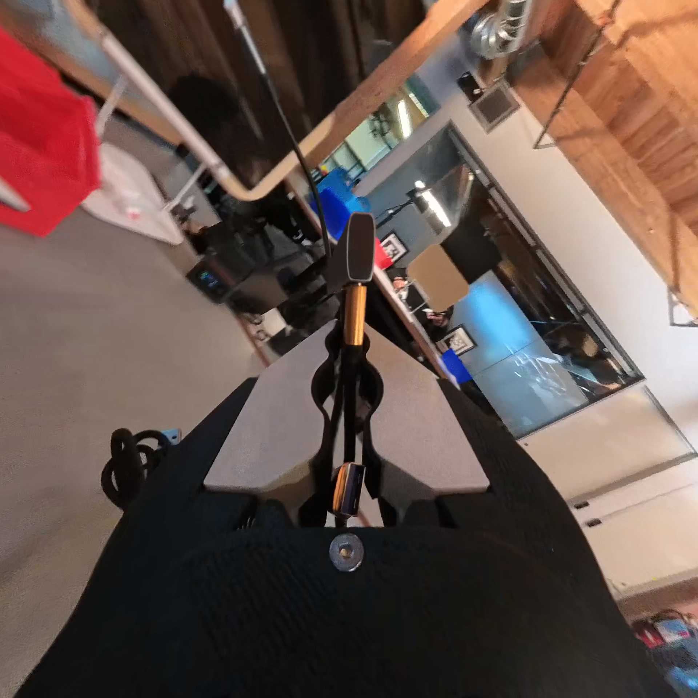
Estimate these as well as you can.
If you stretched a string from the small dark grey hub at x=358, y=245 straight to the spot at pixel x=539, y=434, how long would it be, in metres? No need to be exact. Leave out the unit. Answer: 4.4
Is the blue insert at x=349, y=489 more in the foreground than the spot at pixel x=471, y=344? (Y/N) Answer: Y
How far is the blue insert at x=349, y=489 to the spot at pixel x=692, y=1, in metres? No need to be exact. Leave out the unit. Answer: 3.6
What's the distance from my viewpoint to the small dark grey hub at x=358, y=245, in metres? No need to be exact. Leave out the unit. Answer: 0.1
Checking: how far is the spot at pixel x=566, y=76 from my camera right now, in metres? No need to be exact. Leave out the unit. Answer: 3.0
